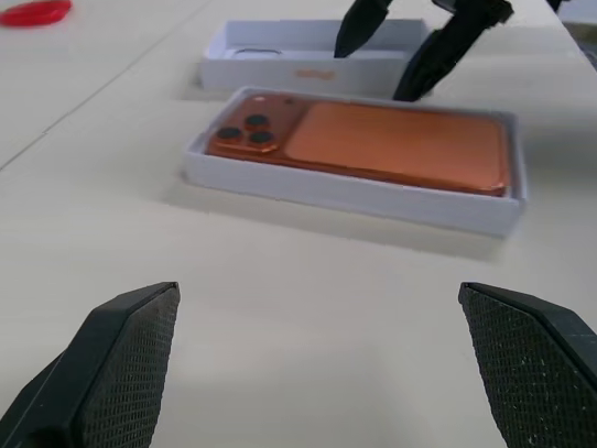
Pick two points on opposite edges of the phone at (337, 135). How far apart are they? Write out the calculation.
Physical span: about 15.7 cm
Edge pixels: (224, 120), (509, 158)
Span in pixels = sqrt((509 - 224)^2 + (158 - 120)^2) = 288 px
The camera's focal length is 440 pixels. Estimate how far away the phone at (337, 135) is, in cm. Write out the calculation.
Distance = focal length * physical span / span in pixels = 440 * 15.7 / 288 = 24.0 cm
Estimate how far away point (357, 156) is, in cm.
22.4
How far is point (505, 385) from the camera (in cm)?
8.3
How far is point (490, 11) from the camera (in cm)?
24.5
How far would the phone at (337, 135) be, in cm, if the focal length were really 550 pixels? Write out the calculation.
Distance = focal length * physical span / span in pixels = 550 * 15.7 / 288 = 30.0 cm
